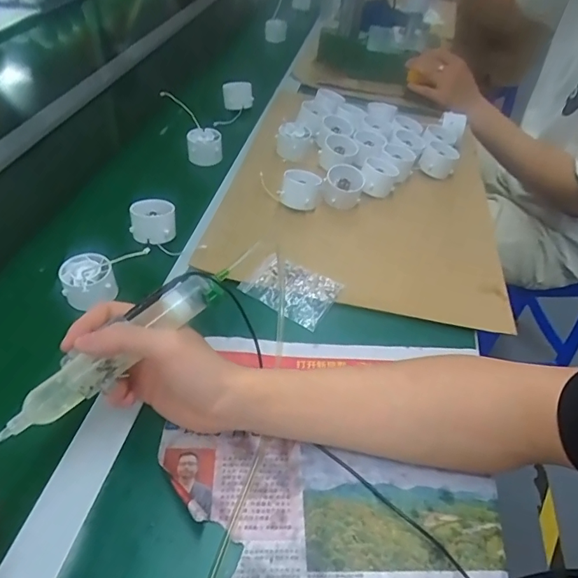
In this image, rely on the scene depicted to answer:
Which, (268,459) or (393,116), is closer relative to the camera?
(268,459)

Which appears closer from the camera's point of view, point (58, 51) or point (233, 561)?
point (233, 561)

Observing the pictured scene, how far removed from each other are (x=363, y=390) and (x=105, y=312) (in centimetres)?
20.7

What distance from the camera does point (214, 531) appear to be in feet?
1.089

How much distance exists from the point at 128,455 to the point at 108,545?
66 mm

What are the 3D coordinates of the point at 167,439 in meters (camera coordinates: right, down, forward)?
(-0.098, 0.122, 0.376)

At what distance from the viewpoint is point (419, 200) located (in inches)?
28.89

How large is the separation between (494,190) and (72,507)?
3.342ft

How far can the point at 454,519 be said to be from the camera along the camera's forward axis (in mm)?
357

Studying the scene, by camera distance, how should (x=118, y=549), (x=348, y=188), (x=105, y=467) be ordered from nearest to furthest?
1. (x=118, y=549)
2. (x=105, y=467)
3. (x=348, y=188)

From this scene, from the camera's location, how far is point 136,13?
1876mm

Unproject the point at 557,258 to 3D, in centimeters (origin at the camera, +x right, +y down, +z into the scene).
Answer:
(54.9, -6.3, 95.2)

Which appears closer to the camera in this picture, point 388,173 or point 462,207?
point 388,173

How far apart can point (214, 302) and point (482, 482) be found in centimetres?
26.1

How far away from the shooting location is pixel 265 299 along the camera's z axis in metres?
0.494

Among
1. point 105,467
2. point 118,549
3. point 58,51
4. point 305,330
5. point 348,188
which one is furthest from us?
point 58,51

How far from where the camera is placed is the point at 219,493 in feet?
1.152

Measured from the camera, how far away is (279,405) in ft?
1.155

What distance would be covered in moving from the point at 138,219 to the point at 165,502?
1.038ft

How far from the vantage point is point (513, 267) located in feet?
3.199

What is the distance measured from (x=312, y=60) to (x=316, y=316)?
0.705 meters

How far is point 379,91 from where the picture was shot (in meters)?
0.945

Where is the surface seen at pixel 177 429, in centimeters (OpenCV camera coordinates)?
(-9.1, 11.5, 38.0)
